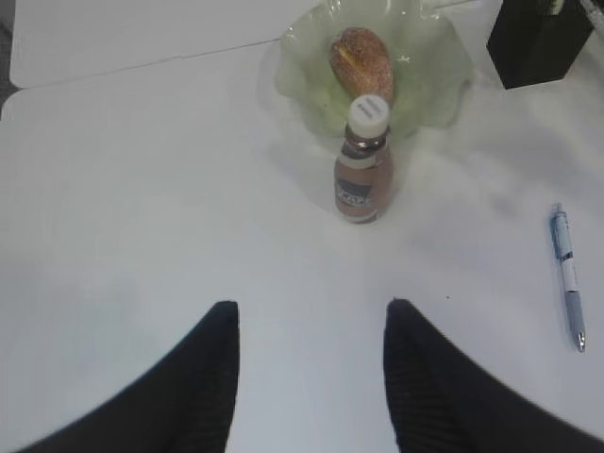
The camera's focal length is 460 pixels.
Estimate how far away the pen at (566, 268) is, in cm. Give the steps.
Real size ≈ 14.8 cm
Endpoints: (556, 205), (581, 351)
Apparent size = sqrt((581 - 556)^2 + (351 - 205)^2) = 148 px
Depth = focal length * real size / apparent size = 460 * 14.8 / 148 = 46.0 cm
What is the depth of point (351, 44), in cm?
52.8
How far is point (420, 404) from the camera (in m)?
0.091
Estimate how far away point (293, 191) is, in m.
0.525
